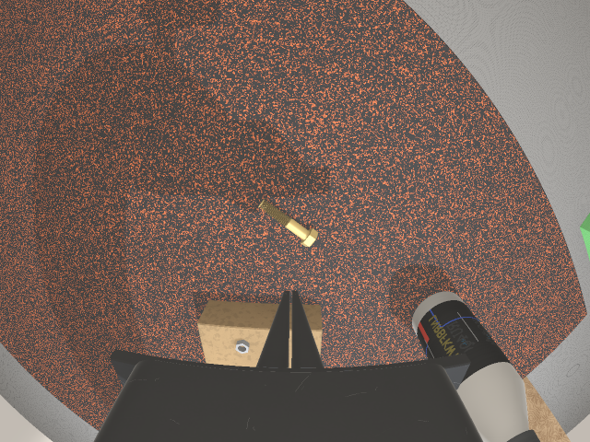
How far does the bottle at <486, 373> sit from the bolt at <290, 224>? I need it in cm. A rough figure will do. Don't use digits.
Answer: Seventeen centimetres.
Find the depth of the nut at <241, 348>. I need it in cm. A rough figure will do. Don't use digits.
Answer: Twenty-one centimetres.
Between the bottle at <486, 373> and the bolt at <290, 224>, which is nearer the lens?
Answer: The bottle.
Q: distance between the surface at <268, 118> and the nut at <241, 348>? I need it in cm. A rough figure will do. Don't use digits.
Answer: Seventeen centimetres.
